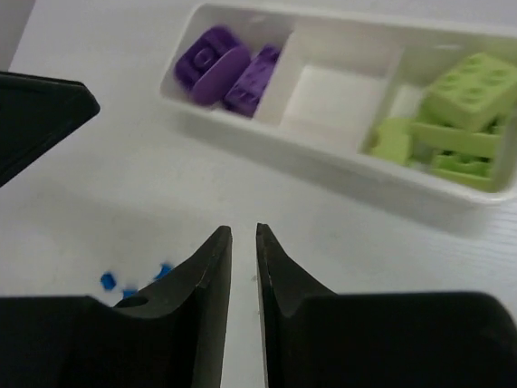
Q: If the yellow-green lego located at 484,84 should be pushed away from the small blue brick located at 108,281, do the fingers go on its left or right side in the camera image?
A: Left
Q: For a person facing the camera, which one is on their right, the yellow-green lego located at 484,84 or the small blue brick located at 108,281?
A: The small blue brick
Q: If a second camera were placed far out along the first camera's view direction, facing back at it, which object would it see as more distant, the yellow-green lego located at 484,84 or the small blue brick located at 108,281?
A: The yellow-green lego
